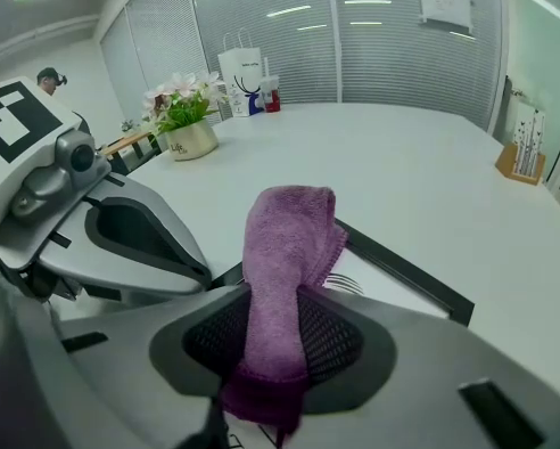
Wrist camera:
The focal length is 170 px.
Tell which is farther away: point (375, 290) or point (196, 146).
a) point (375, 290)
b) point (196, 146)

b

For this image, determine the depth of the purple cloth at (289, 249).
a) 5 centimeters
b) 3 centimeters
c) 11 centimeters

c

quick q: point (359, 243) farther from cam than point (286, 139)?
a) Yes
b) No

b

